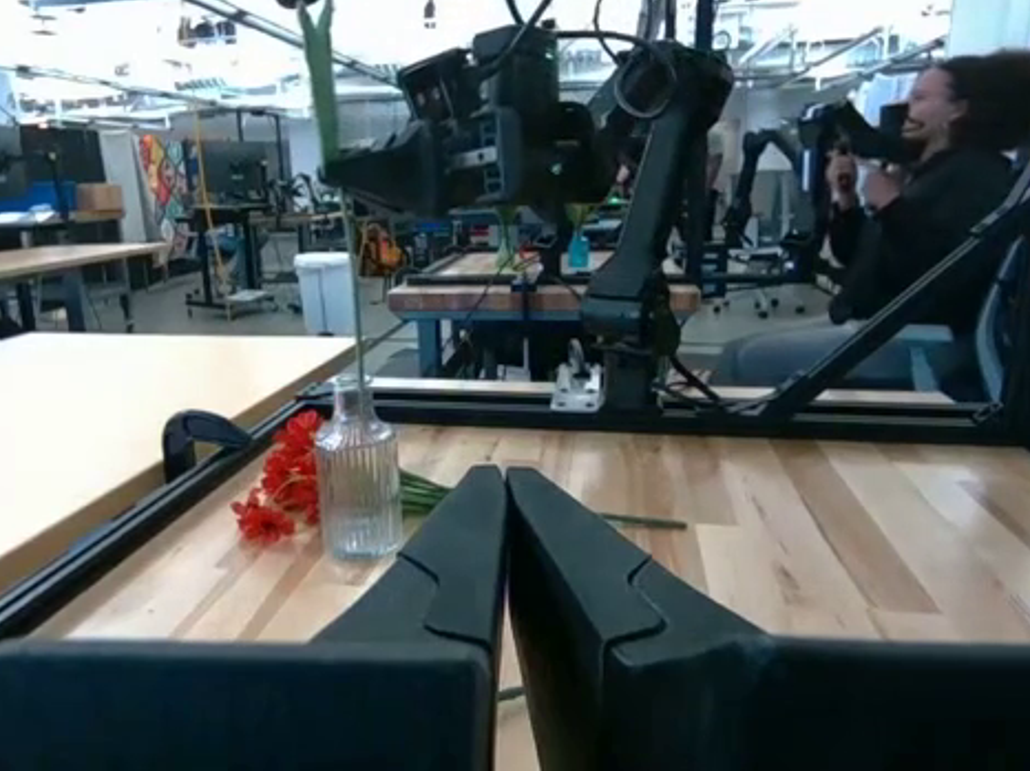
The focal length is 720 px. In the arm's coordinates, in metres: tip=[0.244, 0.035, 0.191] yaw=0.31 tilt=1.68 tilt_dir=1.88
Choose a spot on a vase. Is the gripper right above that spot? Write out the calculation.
Vase: pixel (359, 451)
Going straight down, the gripper lands: below the picture
Gap right in the picture: about -0.073 m
Gap up in the picture: about 0.348 m
Picture right, in the arm's axes = (cos(yaw), sin(yaw)) = (cos(0.31), sin(0.31)) = (0.952, 0.305)
Picture up, in the arm's axes = (-sin(yaw), cos(yaw)) = (-0.305, 0.952)
Move = gap right * picture right + gap up * picture up = -0.073 * (0.952, 0.305) + 0.348 * (-0.305, 0.952) = (-0.176, 0.309) m
Target = tip + move = (0.244, 0.035) + (-0.176, 0.309) = (0.068, 0.344) m
Distance to move = sqrt((-0.176)^2 + 0.309^2) = 0.356 m
Lined up (within 0.02 m)? 0.356 >= 0.02, so no
